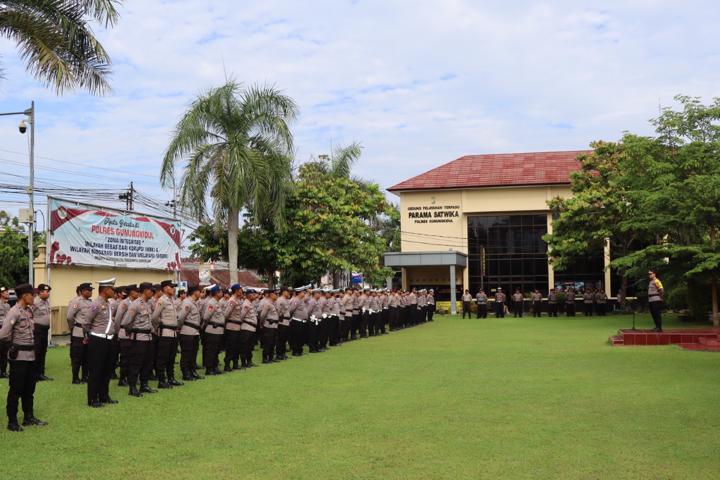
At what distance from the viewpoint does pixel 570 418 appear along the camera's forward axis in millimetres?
7419

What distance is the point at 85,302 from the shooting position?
11267 millimetres

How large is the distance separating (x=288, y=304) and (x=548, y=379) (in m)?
6.54

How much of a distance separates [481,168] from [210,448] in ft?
132

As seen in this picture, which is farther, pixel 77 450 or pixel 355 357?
pixel 355 357

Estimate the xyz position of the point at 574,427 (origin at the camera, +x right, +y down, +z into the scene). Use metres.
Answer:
(2.16, 1.88, 6.98)

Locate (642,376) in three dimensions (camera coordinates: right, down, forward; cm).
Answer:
(423, 205, 1043)

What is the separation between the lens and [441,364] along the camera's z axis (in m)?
12.6

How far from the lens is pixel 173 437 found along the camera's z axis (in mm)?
6845

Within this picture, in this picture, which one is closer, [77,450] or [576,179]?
[77,450]

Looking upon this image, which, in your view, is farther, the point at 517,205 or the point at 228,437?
the point at 517,205

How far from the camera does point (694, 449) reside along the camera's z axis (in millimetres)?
6016

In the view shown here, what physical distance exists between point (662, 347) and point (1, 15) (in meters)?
15.3

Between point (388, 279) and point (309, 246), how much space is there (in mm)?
17393

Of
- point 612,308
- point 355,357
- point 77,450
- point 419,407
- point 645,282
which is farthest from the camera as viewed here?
point 612,308

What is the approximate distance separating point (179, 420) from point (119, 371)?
4.96 metres

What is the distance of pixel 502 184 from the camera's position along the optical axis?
4180 cm

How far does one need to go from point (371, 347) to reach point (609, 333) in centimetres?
759

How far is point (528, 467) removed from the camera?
555 cm

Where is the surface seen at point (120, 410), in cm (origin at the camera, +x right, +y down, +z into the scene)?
(-292, 208, 844)

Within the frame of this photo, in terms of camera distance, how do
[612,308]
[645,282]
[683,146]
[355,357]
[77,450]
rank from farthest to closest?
[612,308], [645,282], [683,146], [355,357], [77,450]

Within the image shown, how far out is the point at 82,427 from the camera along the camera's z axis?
7.43 meters

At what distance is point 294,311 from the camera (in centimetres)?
1552
